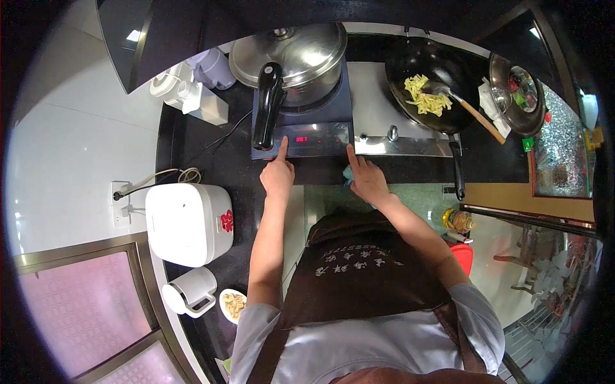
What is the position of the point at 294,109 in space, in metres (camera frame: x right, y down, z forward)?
(-0.038, -0.240, 0.549)

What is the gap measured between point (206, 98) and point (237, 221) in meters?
0.50

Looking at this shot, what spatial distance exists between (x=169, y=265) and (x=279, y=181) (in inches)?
28.38

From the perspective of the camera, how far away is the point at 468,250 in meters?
0.99

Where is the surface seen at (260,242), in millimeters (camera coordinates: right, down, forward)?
(-106, 117, 427)

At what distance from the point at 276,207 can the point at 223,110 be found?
51.7 centimetres

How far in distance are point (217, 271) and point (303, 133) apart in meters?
0.67

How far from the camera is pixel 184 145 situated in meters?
0.78

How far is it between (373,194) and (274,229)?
239mm

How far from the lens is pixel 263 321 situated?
0.885ft

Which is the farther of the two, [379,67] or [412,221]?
[379,67]

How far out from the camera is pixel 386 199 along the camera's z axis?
1.401 ft

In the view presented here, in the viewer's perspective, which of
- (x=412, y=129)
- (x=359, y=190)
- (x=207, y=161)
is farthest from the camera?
(x=207, y=161)

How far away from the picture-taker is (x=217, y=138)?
0.75 meters

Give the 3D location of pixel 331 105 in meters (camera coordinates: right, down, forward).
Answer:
(0.069, -0.246, 0.528)

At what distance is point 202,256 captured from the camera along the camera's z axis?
1.679 feet

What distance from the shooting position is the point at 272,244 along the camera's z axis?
41.8 centimetres

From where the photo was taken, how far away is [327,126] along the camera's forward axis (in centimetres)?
52.9

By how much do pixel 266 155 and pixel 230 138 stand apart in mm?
281

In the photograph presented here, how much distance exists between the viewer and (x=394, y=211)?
415mm

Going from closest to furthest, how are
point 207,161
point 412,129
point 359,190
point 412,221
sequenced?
1. point 412,221
2. point 359,190
3. point 412,129
4. point 207,161

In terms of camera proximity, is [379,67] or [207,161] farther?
[207,161]
